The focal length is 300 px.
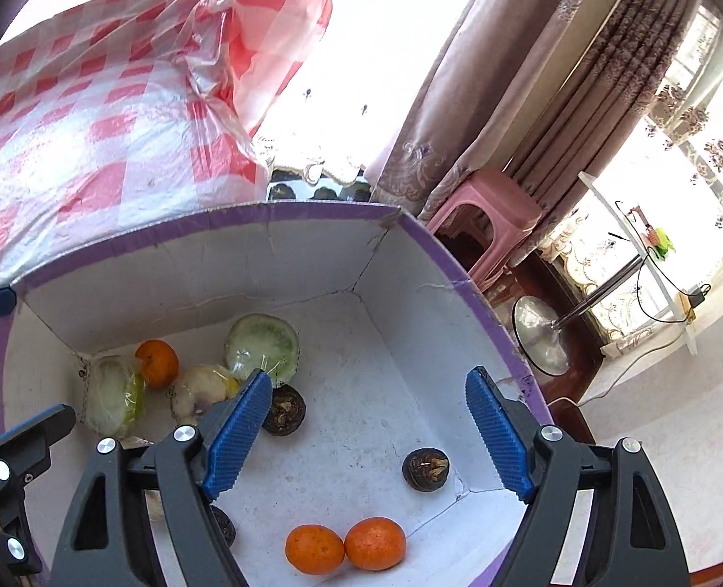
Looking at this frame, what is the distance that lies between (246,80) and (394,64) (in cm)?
71.1

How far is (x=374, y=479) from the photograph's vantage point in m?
0.21

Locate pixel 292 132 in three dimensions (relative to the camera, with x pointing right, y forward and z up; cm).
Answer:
(-24.8, 93.5, 56.8)

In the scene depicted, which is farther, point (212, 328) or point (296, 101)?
point (296, 101)

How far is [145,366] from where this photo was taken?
17.0 cm

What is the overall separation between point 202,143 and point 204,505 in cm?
25.0

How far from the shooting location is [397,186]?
3.465 ft

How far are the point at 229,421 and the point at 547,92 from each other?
1352 mm

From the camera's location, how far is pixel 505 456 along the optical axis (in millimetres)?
70

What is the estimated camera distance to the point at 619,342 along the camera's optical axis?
1073 millimetres

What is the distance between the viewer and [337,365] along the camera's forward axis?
260 mm

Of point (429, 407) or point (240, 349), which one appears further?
point (429, 407)

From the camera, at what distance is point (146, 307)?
18.2cm

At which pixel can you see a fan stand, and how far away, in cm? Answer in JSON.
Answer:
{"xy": [539, 338], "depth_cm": 123.2}

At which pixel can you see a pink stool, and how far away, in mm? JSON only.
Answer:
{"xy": [490, 216], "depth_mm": 901}

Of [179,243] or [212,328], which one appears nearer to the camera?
[179,243]

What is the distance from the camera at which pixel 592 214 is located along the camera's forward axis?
1.17 metres

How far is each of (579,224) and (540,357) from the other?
0.69 meters

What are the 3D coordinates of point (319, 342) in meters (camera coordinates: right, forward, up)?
(-0.038, 0.267, -0.044)

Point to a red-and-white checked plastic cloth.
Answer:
(100,119)
